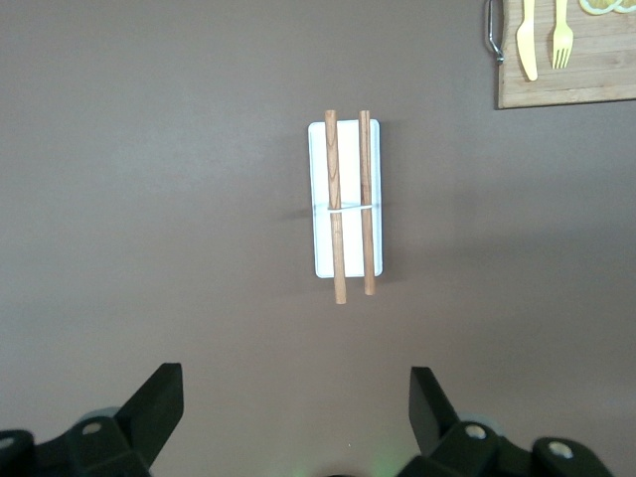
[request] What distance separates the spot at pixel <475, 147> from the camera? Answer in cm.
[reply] approx. 58.2 cm
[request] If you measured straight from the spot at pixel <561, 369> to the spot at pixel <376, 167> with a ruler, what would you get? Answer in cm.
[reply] approx. 46.2 cm
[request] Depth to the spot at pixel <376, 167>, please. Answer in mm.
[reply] approx. 588 mm
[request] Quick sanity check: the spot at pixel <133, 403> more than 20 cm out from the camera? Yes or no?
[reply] no
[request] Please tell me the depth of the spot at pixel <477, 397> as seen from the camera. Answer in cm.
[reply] approx. 65.7 cm
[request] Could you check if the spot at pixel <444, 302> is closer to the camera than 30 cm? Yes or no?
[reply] no
